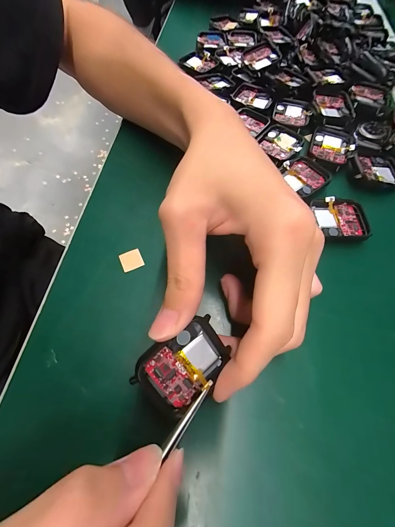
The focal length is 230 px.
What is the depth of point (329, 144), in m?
0.213
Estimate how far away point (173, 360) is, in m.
0.116
